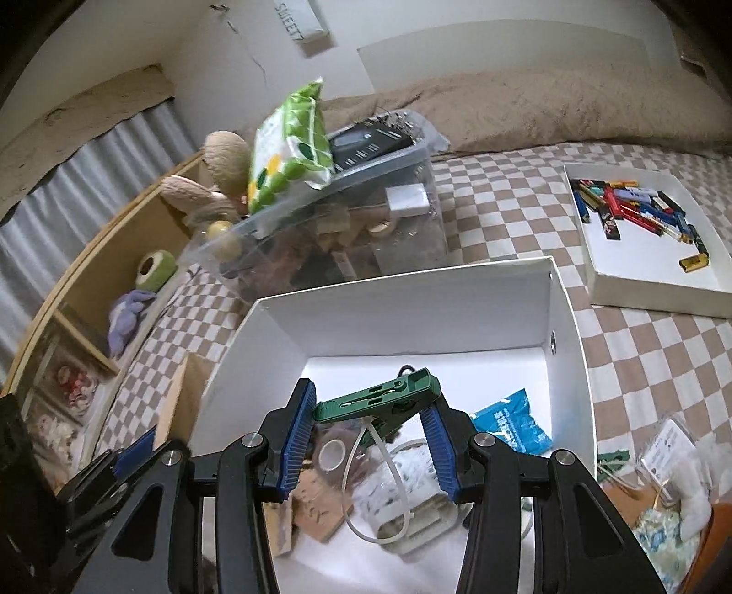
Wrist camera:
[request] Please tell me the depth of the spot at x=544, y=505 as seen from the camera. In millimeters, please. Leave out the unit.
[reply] 56
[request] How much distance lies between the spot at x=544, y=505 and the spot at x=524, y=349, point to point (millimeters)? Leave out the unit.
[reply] 237
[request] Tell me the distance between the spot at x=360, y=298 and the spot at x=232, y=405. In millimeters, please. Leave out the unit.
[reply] 178
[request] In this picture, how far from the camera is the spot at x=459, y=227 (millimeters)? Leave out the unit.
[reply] 442
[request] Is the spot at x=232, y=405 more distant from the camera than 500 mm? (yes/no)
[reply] No
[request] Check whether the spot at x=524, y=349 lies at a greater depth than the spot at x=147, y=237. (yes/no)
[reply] No
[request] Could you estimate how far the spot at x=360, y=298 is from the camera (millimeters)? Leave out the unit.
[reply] 269
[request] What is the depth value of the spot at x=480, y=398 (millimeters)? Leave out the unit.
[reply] 250
